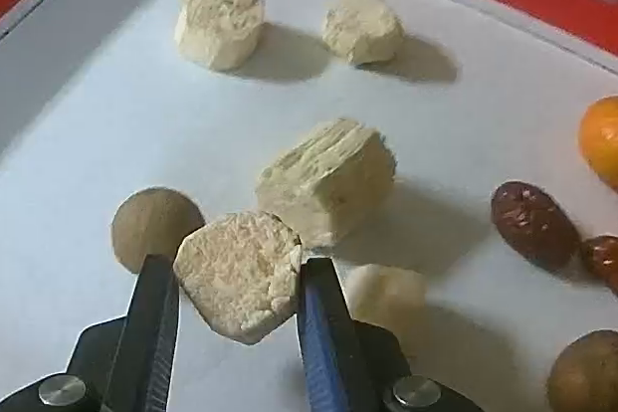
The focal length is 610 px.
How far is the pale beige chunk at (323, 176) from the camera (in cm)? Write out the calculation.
Real size ≈ 2.5 cm
Edge pixels: (298, 143), (359, 222)
Apparent size = √((359 − 298)² + (222 − 143)²) = 100 px
Depth = focal length × real size / apparent size = 610 × 2.5 / 100 = 15.2 cm
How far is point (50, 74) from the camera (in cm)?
19.5
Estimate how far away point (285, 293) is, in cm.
11.1
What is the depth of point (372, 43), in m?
0.198
